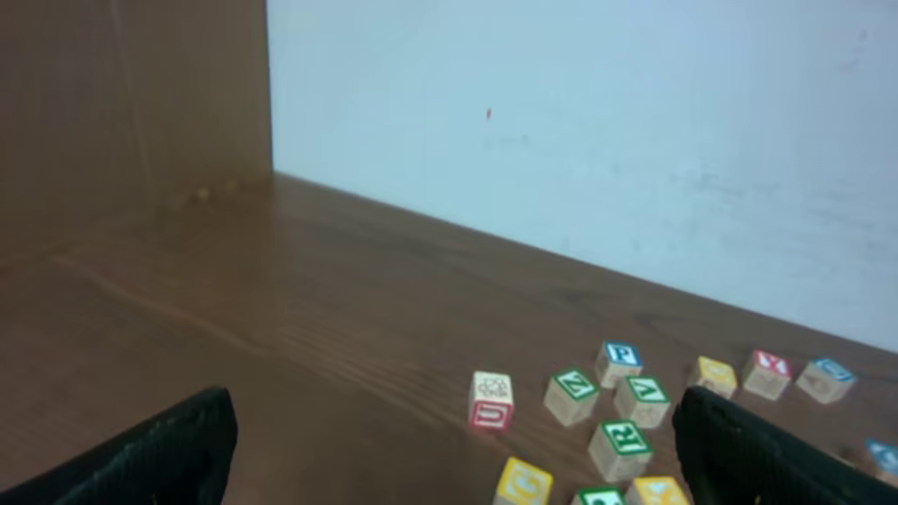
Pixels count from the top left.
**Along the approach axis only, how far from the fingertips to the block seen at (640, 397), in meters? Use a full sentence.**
Only counting the approach direction, the block seen at (640, 397) is forward of the fingertip plane by 0.210 metres.

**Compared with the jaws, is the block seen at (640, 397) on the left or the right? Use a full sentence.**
The side of the gripper that the block seen at (640, 397) is on is the right.

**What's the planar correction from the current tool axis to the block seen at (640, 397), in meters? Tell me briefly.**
You'd move 0.154 metres right and 0.197 metres down.

